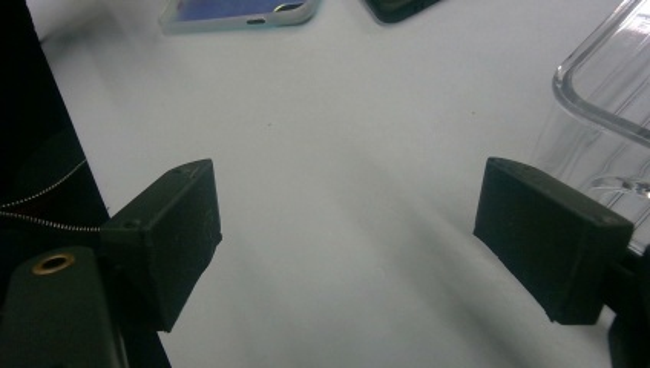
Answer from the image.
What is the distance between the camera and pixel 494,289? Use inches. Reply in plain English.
Approximately 5.0 inches.

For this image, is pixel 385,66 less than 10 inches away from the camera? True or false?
true

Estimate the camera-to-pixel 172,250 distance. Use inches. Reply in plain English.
Approximately 3.0 inches.

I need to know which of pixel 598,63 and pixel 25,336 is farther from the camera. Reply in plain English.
Pixel 598,63 lies farther out.

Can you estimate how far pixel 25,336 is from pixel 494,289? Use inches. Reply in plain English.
Roughly 5.3 inches.

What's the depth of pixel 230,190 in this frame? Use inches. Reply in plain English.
I'd say 7.4 inches.

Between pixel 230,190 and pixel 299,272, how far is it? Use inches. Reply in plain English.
Roughly 2.6 inches in a straight line.

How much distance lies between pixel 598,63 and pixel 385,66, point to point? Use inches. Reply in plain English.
I'd say 3.9 inches.

